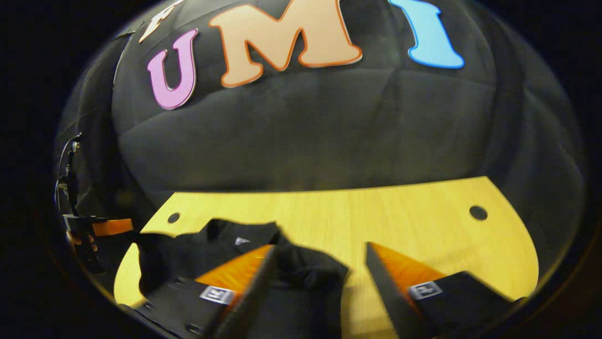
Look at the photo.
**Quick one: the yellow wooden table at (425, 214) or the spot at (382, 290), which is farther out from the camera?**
That's the yellow wooden table at (425, 214).

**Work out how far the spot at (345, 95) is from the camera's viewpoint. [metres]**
It's roughly 0.387 m from the lens.

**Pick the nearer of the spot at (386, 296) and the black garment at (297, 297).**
The spot at (386, 296) is nearer.

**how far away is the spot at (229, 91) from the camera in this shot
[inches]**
Roughly 17.0 in.

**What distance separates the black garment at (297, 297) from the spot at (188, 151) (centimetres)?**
That's roughly 58.9 cm.

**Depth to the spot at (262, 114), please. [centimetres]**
Around 45.1 cm.

